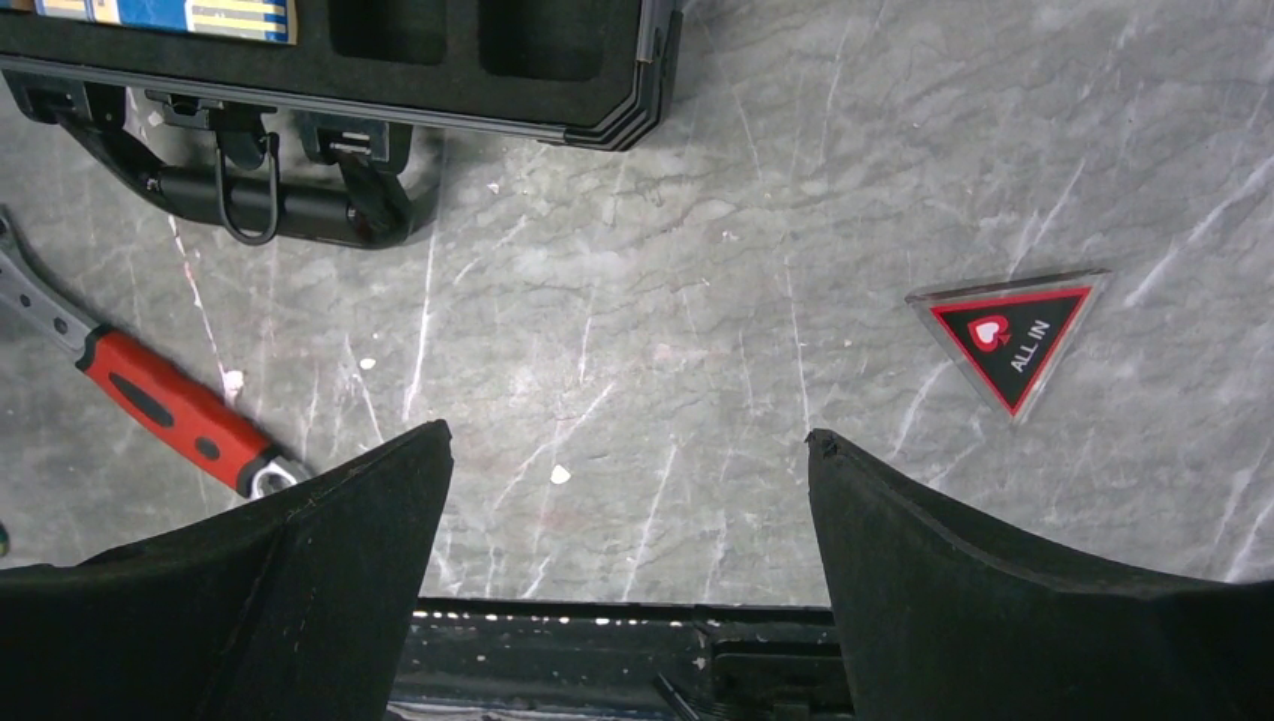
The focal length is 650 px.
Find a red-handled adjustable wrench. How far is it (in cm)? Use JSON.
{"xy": [175, 406], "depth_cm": 32.2}
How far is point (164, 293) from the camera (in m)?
0.320
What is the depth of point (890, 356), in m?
0.264
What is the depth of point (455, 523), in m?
0.332
